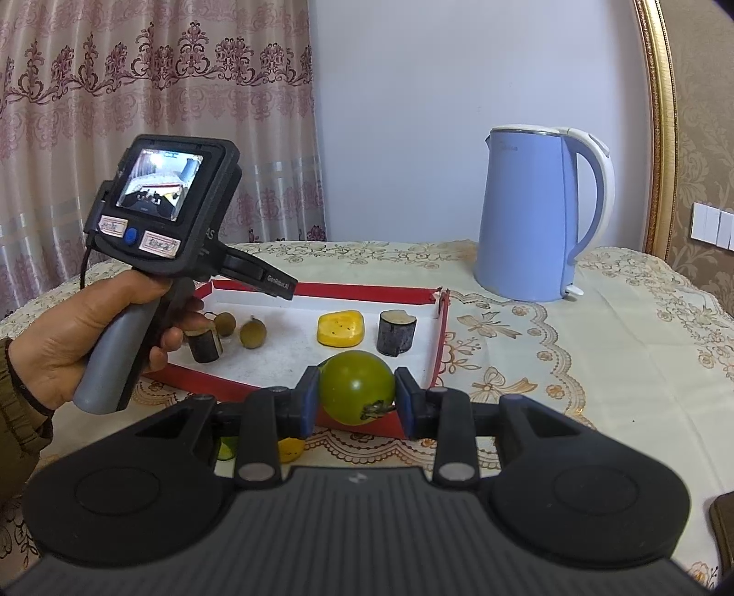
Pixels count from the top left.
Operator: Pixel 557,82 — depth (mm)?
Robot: approximately 738 millimetres
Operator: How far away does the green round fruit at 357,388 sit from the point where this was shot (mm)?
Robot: approximately 123 millimetres
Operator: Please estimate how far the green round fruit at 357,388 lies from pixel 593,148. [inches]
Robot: approximately 15.4 inches
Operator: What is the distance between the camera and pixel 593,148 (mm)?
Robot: approximately 306 millimetres
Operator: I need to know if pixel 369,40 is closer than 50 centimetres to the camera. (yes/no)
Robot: no
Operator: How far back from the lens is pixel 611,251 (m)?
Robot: approximately 0.585 metres
